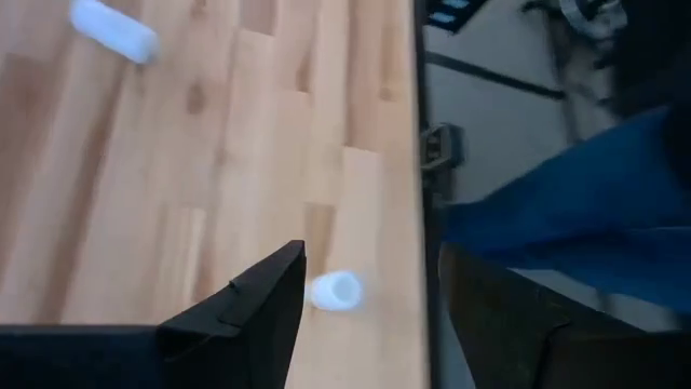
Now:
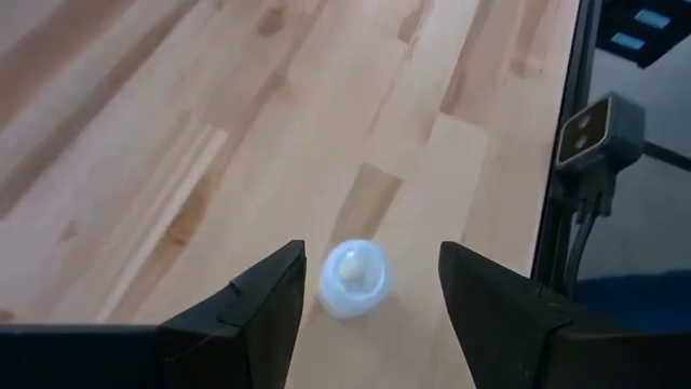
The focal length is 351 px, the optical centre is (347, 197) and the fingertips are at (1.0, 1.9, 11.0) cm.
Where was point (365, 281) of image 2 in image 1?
[345, 286]
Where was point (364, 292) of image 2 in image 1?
[346, 292]
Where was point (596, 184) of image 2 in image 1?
[444, 174]
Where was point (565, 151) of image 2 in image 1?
[424, 158]
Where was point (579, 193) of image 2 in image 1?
[437, 181]
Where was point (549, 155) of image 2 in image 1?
[414, 156]
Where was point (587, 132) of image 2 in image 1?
[435, 148]
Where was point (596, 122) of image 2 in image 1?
[439, 143]
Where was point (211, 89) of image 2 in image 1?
[173, 176]
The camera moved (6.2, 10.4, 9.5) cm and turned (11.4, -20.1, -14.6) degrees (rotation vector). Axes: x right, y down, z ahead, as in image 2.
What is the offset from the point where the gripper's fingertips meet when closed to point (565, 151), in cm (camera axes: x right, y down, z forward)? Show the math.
Match in image 1: (424, 158)
Lens distortion: small
Corrected for the turn = (424, 158) rotated by (-11.4, 20.1, 14.6) degrees = (569, 269)
Shift in y = 269 - 151 = 118 px
Pixels from centre = 269 - 197 = 72 px
Depth = (focal length * move down - pixels from centre * move ahead) / shift = (351 * 10.4 - 72 * 9.5) / 118 = (3650.4 - 684) / 118 = 2966.4 / 118 = 25.1 cm
Right of the camera = (x - centre x) * depth / focal length = (565 - 347) * 25.1 / 351 = 15.6 cm
Down from the camera = (y - centre y) * depth / focal length = (151 - 197) * 25.1 / 351 = -3.3 cm
From the fingertips = (right, down, depth) - fingertips = (15.6, -3.3, 25.1) - (1.0, 1.9, 11.0) = (14.6, -5.2, 14.1) cm
Between the fingers? no
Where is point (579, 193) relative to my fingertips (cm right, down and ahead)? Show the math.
Match in image 1: (437, 181)
Lens distortion: small
Corrected for the turn = (437, 181) rotated by (-11.4, 20.1, 14.6) degrees = (582, 301)
Shift in y = 301 - 193 = 108 px
Pixels from centre = 301 - 197 = 104 px
Depth = (focal length * move down - pixels from centre * move ahead) / shift = (351 * 10.4 - 104 * 9.5) / 108 = (3650.4 - 988) / 108 = 2662.4 / 108 = 24.7 cm
Right of the camera = (x - centre x) * depth / focal length = (579 - 347) * 24.7 / 351 = 16.3 cm
Down from the camera = (y - centre y) * depth / focal length = (193 - 197) * 24.7 / 351 = -0.3 cm
From the fingertips = (right, down, depth) - fingertips = (16.3, -0.3, 24.7) - (1.0, 1.9, 11.0) = (15.3, -2.2, 13.7) cm
Between the fingers? no
